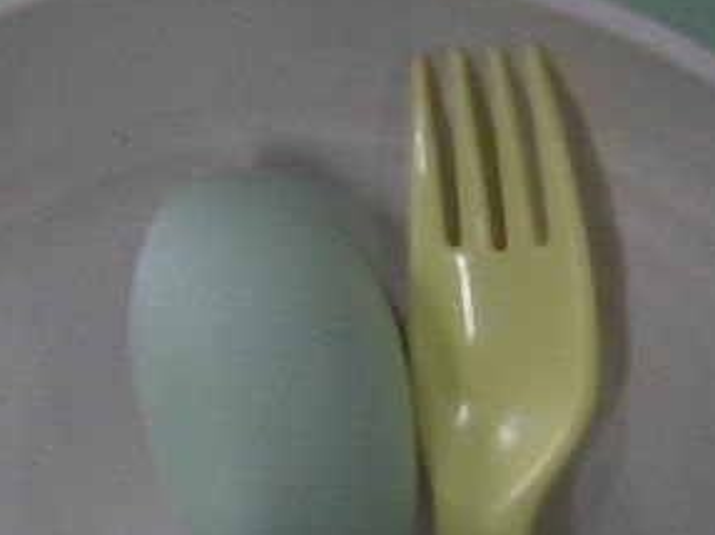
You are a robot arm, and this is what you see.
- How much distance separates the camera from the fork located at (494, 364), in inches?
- 5.7 in
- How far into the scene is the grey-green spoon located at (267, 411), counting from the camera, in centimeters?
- 14.3 cm
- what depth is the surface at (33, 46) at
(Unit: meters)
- 0.144 m
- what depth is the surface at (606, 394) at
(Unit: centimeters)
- 14.8 cm
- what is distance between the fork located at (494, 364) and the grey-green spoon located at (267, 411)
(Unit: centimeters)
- 2.9 cm
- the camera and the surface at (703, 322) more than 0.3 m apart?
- Nope
